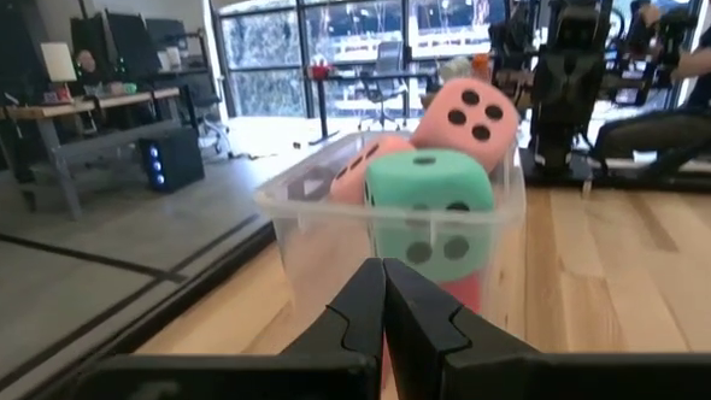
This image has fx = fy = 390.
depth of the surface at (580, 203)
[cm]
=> ~61.0 centimeters
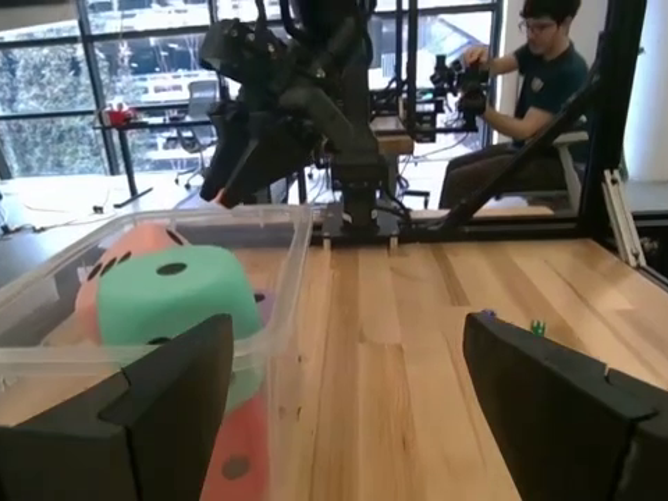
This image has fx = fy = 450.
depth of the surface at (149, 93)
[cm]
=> ~413.9 centimeters
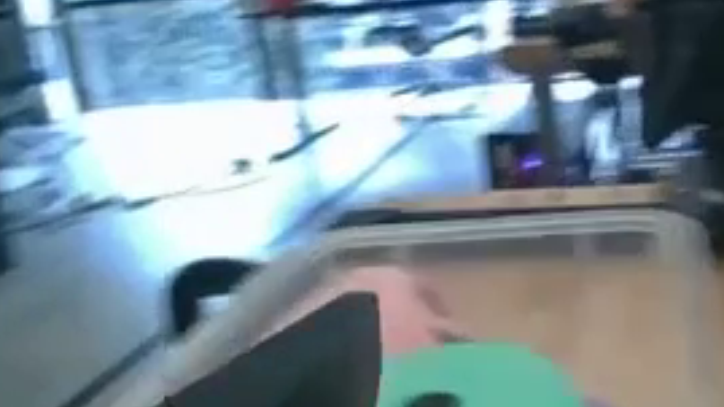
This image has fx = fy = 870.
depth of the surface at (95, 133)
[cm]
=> ~523.0 centimeters
